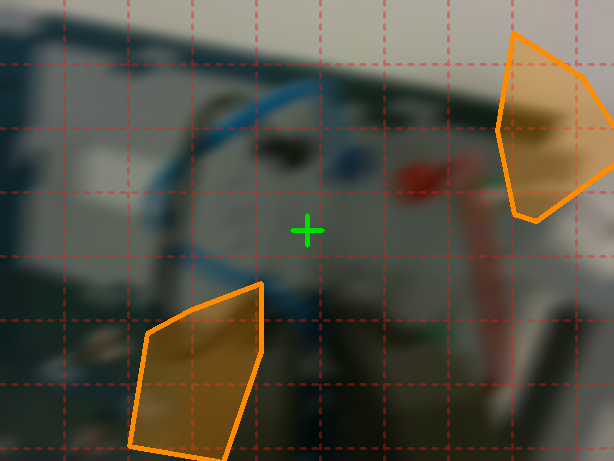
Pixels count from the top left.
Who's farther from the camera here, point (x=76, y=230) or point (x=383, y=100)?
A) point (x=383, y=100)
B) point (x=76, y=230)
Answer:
B)
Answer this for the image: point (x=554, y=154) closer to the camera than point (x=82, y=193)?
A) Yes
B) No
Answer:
A)
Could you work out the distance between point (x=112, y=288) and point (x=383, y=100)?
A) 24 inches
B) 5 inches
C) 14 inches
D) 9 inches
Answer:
B)
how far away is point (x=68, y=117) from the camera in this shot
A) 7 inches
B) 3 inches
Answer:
A)
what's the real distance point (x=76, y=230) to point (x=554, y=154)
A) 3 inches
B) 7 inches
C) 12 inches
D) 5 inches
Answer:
B)
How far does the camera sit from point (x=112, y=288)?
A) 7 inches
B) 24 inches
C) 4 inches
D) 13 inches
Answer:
A)
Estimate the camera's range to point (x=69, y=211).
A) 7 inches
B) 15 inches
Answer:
A)
